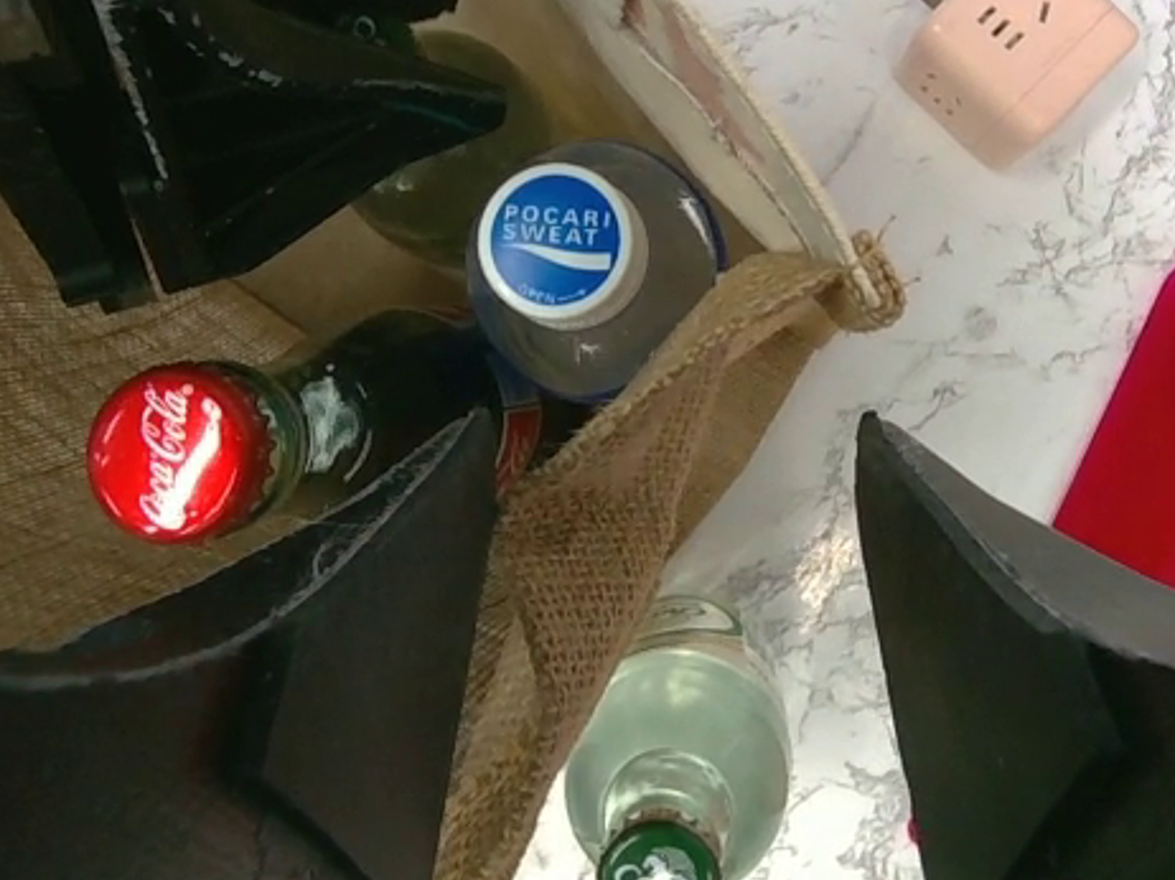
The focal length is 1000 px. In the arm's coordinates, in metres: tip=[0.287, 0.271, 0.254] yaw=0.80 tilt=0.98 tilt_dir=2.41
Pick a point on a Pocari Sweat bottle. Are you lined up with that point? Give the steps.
Pocari Sweat bottle: at (596, 247)
Where the gripper would land, going straight down: (710, 427)
Error right in the image ≈ -0.016 m
Error up in the image ≈ 0.034 m
Image right, in the arm's axes = (cos(yaw), sin(yaw)) = (cos(0.80), sin(0.80)) = (0.697, 0.717)
Image up, in the arm's axes = (-sin(yaw), cos(yaw)) = (-0.717, 0.697)
Move = error right × image right + error up × image up = -0.016 × (0.697, 0.717) + 0.034 × (-0.717, 0.697) = (-0.036, 0.012) m
Target = tip + move = (0.287, 0.271) + (-0.036, 0.012) = (0.251, 0.283) m
Distance to move = √((-0.036)² + 0.012²) = 0.038 m
Lined up (within 0.02 m)? 0.038 ≥ 0.02, so no
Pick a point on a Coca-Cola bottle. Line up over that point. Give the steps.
Coca-Cola bottle: at (207, 446)
Where the gripper would land, going straight down: (710, 427)
Error right in the image ≈ -0.069 m
Error up in the image ≈ 0.000 m
Image right, in the arm's axes = (cos(yaw), sin(yaw)) = (cos(0.80), sin(0.80)) = (0.697, 0.717)
Image up, in the arm's axes = (-sin(yaw), cos(yaw)) = (-0.717, 0.697)
Move = error right × image right + error up × image up = -0.069 × (0.697, 0.717) + 0.000 × (-0.717, 0.697) = (-0.048, -0.049) m
Target = tip + move = (0.287, 0.271) + (-0.048, -0.049) = (0.239, 0.222) m
Distance to move = √((-0.048)² + (-0.049)²) = 0.069 m
Lined up to begin with (within 0.02 m)? 0.069 ≥ 0.02, so no
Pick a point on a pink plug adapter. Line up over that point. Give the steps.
Pink plug adapter: at (1008, 52)
Where the gripper would land, going straight down: (710, 427)
Error right in the image ≈ 0.102 m
Error up in the image ≈ 0.125 m
Image right, in the arm's axes = (cos(yaw), sin(yaw)) = (cos(0.80), sin(0.80)) = (0.697, 0.717)
Image up, in the arm's axes = (-sin(yaw), cos(yaw)) = (-0.717, 0.697)
Move = error right × image right + error up × image up = 0.102 × (0.697, 0.717) + 0.125 × (-0.717, 0.697) = (-0.019, 0.160) m
Target = tip + move = (0.287, 0.271) + (-0.019, 0.160) = (0.268, 0.431) m
Distance to move = √((-0.019)² + 0.160²) = 0.161 m
Lined up to begin with (within 0.02 m)? 0.161 ≥ 0.02, so no
